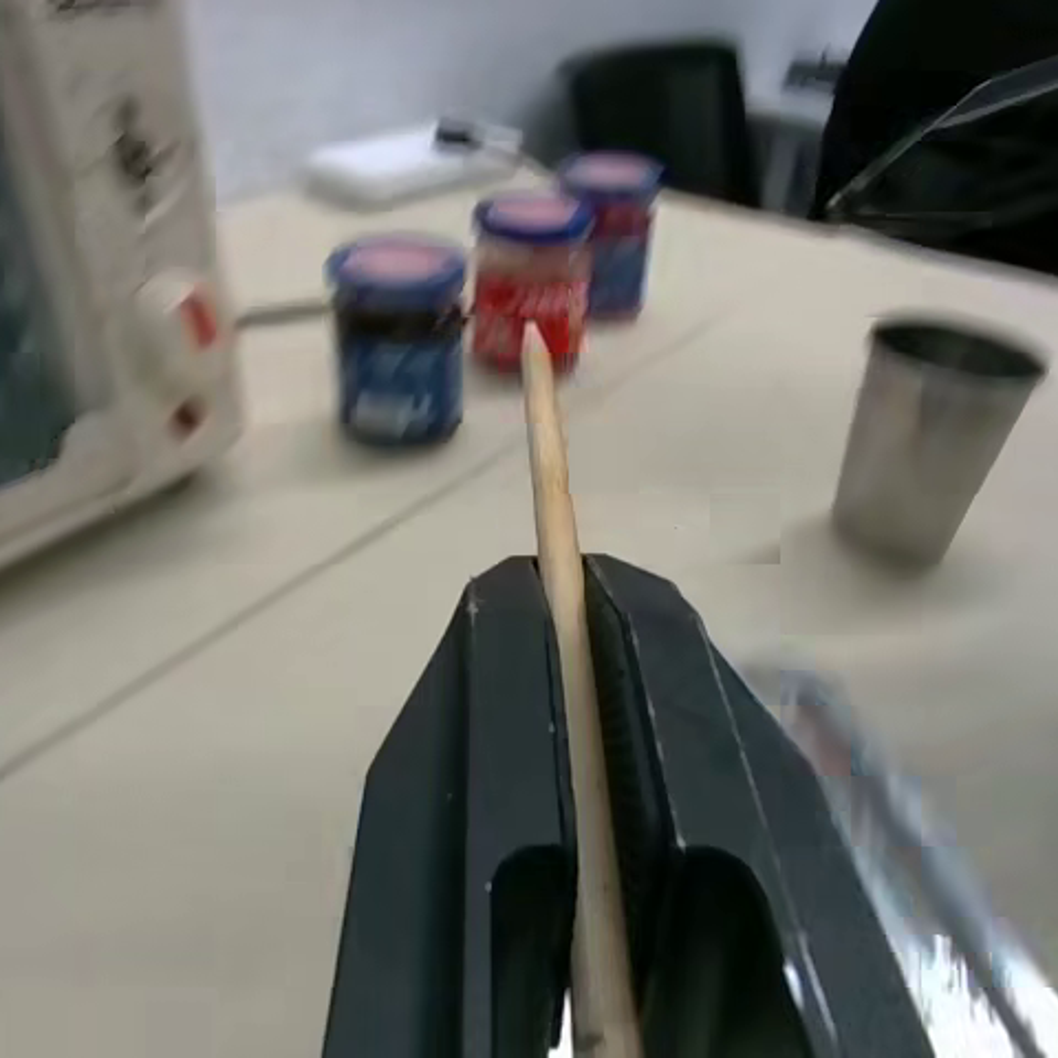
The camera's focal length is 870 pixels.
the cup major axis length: 10 cm
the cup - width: 5 cm
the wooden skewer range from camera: 11 cm
